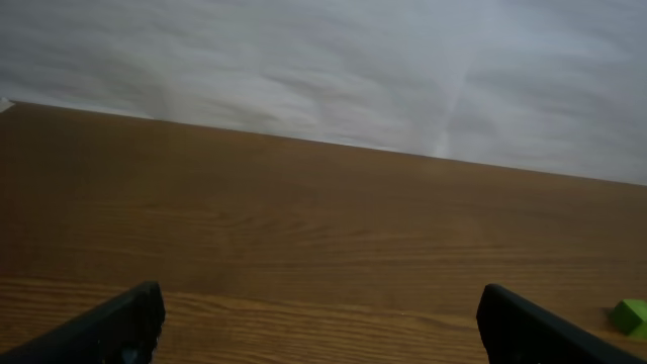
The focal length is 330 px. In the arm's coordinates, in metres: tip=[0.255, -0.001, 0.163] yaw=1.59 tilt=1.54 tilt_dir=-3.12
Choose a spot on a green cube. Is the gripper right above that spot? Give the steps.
Green cube: pixel (628, 316)
Going straight down, the gripper lands: below the image
Offset right in the image ≈ 0.331 m
Offset up in the image ≈ 0.178 m
Image right, in the arm's axes = (cos(yaw), sin(yaw)) = (cos(1.59), sin(1.59)) = (-0.019, 1.000)
Image up, in the arm's axes = (-sin(yaw), cos(yaw)) = (-1.000, -0.019)
Move = offset right × image right + offset up × image up = 0.331 × (-0.019, 1.000) + 0.178 × (-1.000, -0.019) = (-0.184, 0.328) m
New position = tip + move = (0.255, -0.001) + (-0.184, 0.328) = (0.071, 0.327) m
Distance to move = √((-0.184)² + 0.328²) = 0.376 m
Lined up (within 0.02 m)? 0.376 ≥ 0.02, so no
